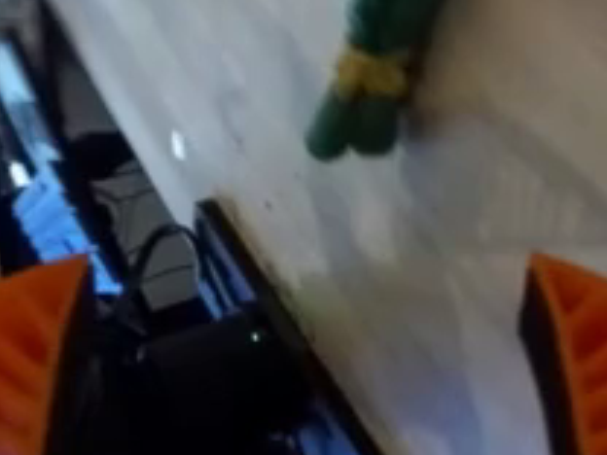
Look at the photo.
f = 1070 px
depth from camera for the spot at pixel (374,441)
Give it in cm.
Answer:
It's roughly 39.5 centimetres from the lens.
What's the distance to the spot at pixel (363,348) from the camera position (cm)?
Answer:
That's 38.1 centimetres.
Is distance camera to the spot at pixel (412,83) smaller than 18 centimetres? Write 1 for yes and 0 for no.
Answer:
0
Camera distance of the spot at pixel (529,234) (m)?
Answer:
It's about 0.281 metres away.
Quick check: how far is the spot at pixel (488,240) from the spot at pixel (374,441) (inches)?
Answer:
approx 5.0 inches
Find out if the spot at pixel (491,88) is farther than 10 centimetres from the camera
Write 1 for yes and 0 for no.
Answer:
1
